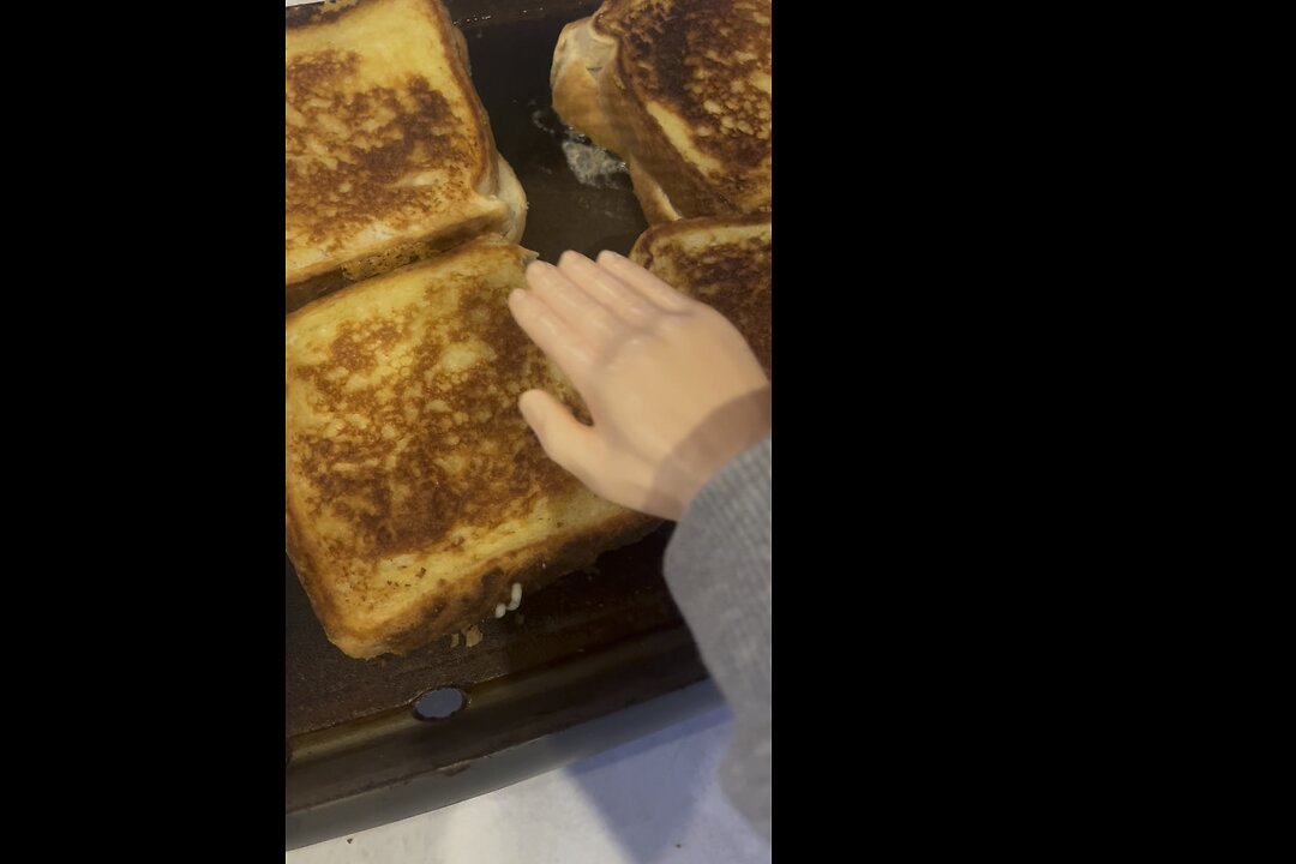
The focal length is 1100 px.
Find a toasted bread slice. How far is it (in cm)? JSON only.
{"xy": [425, 455], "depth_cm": 33.7}
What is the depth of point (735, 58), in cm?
38.2
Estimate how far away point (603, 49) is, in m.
0.383
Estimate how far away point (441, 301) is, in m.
0.352
